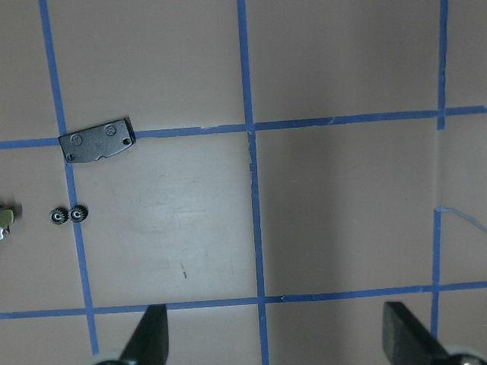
* **range to the small black toothed bearing gear @ x=78, y=213 from gripper tips (inches):** 14.9
